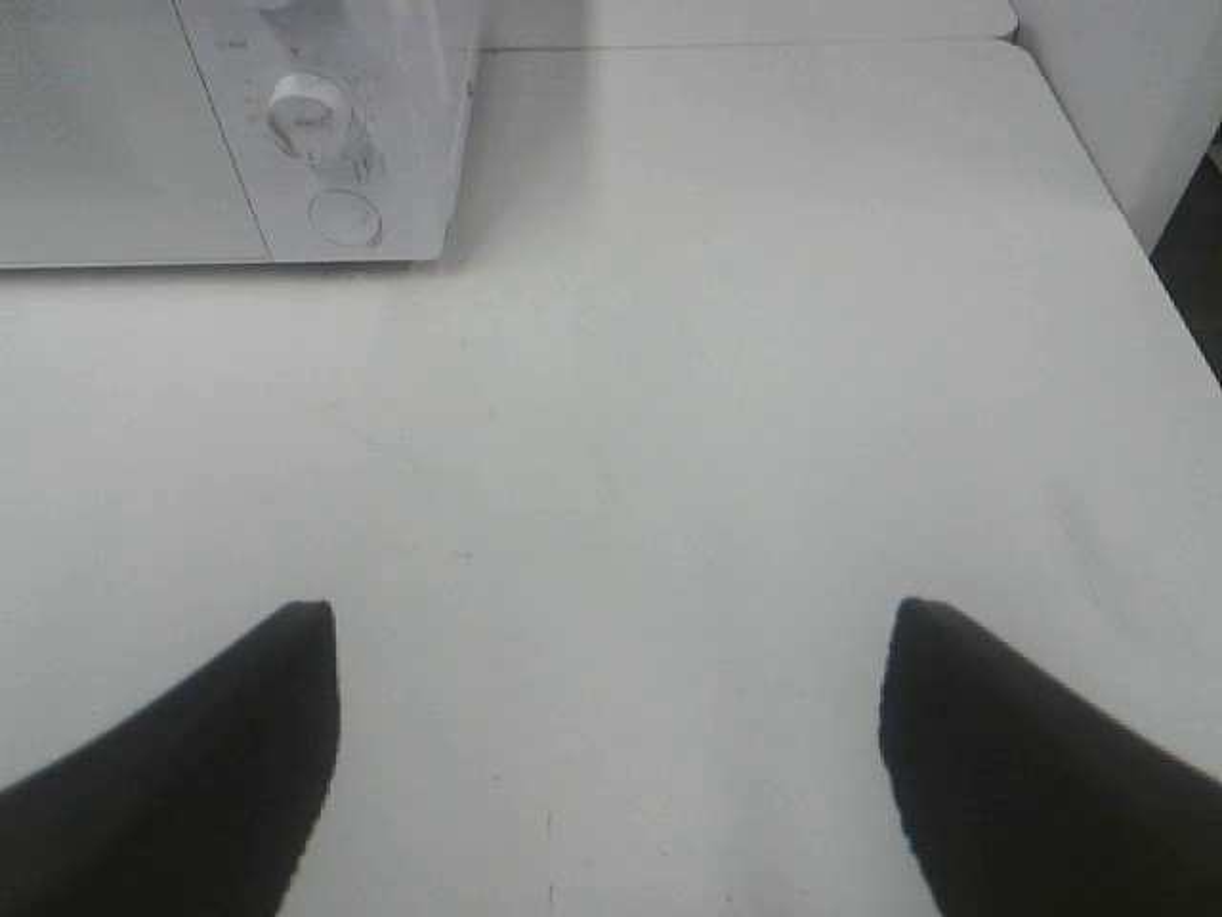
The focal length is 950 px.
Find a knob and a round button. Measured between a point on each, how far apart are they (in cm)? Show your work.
Knob: pixel (312, 113), depth ~ 43.3 cm
Round button: pixel (346, 218), depth ~ 49.9 cm
Difference across the image ~ 3.3 cm
Depth difference = 49.9 - 43.3 = 6.6 cm
Straight-line distance = sqrt(difference across the image**2 + depth difference**2) = sqrt(3.3**2 + 6.6**2) = 7.4 cm
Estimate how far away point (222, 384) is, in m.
0.489
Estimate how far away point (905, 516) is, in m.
0.428
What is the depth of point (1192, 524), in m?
0.424
